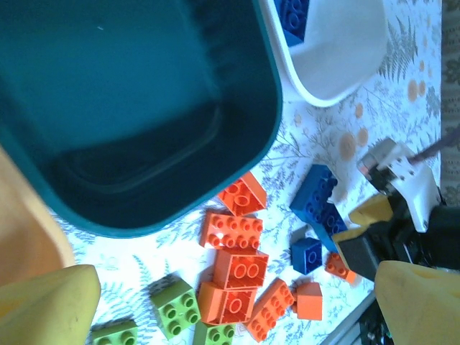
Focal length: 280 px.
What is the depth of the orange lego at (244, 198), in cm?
26.6
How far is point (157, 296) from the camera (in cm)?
22.8
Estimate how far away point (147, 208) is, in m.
0.173
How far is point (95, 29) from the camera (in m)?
0.185
